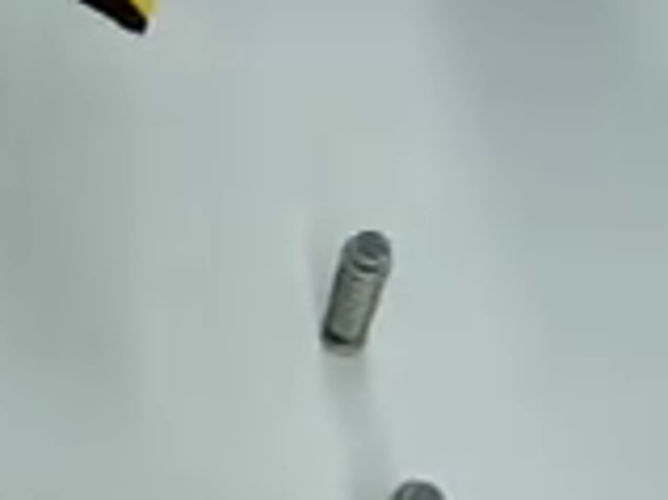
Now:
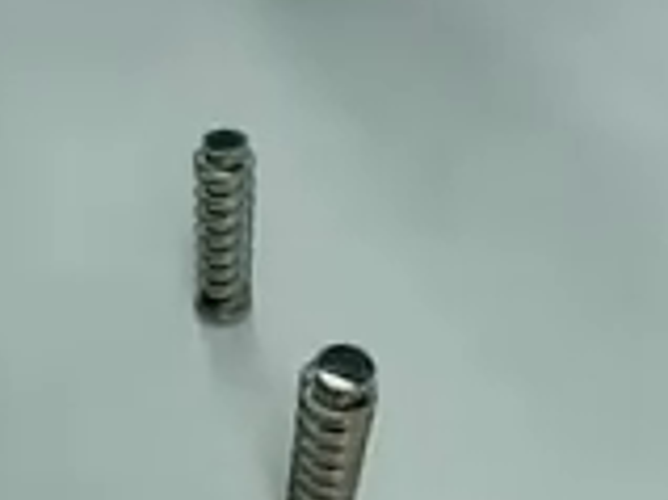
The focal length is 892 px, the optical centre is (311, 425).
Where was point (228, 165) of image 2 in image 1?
[370, 268]
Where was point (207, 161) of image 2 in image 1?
[353, 261]
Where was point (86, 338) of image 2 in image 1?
[221, 346]
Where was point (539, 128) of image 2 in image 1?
[655, 173]
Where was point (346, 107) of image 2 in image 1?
[484, 120]
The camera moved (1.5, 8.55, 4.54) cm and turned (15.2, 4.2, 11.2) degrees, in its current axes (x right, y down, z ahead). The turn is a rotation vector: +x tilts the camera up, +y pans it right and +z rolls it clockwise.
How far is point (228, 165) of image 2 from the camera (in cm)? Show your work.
Match in image 1: (370, 268)
Lens distortion: too large to triangulate
Depth ≈ 21.5 cm
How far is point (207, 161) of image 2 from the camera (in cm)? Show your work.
Match in image 1: (353, 261)
Lens distortion: too large to triangulate
Depth ≈ 21.5 cm
